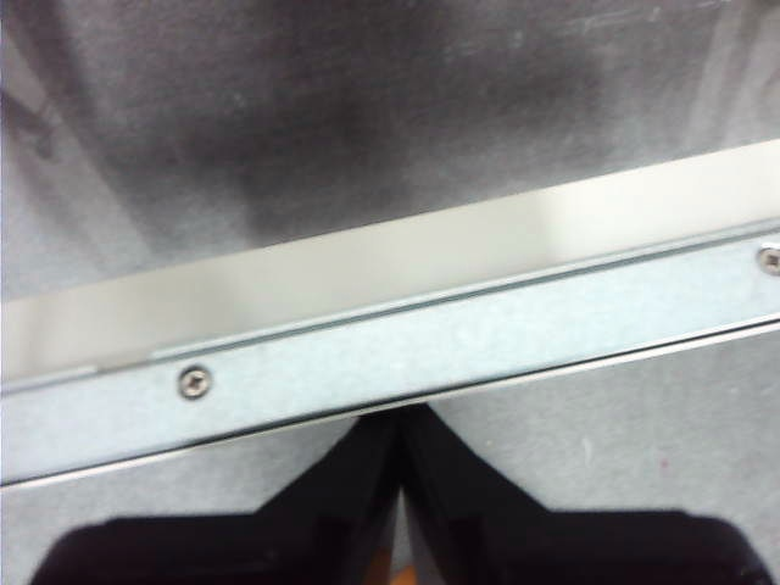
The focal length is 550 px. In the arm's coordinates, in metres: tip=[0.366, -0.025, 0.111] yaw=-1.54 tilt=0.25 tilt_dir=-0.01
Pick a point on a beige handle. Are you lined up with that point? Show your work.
Beige handle: pixel (367, 261)
Going straight down, the gripper lands at: (399, 336)
Gap right in the picture: about -0.009 m
Gap up in the picture: about 0.035 m
Picture right, in the arm's axes = (cos(yaw), sin(yaw)) = (cos(-1.54), sin(-1.54)) = (0.031, -1.000)
Picture up, in the arm's axes = (-sin(yaw), cos(yaw)) = (1.000, 0.031)
Move = gap right * picture right + gap up * picture up = -0.009 * (0.031, -1.000) + 0.035 * (1.000, 0.031) = (0.035, 0.010) m
New position = tip + move = (0.366, -0.025) + (0.035, 0.010) = (0.401, -0.015) m
Length of the move = sqrt(0.035^2 + 0.010^2) = 0.036 m
Lined up (within 0.02 m)? 0.036 >= 0.02, so no
